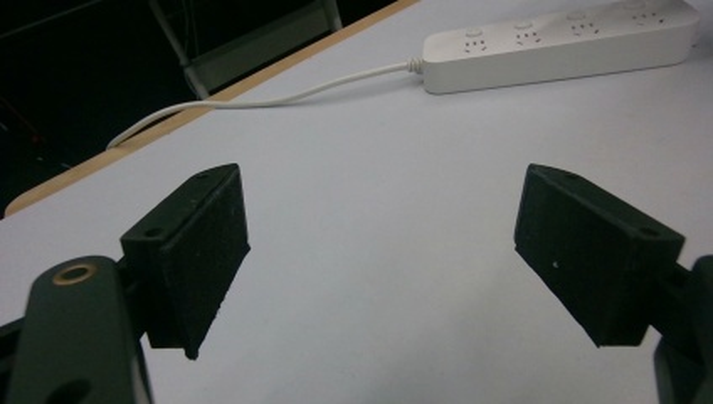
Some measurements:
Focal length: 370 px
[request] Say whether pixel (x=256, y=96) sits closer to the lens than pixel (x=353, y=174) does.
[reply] no
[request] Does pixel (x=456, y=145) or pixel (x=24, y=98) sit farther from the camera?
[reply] pixel (x=24, y=98)
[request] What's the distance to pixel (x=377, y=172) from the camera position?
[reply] about 26.9 centimeters
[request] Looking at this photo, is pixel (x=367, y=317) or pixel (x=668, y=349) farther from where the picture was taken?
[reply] pixel (x=367, y=317)
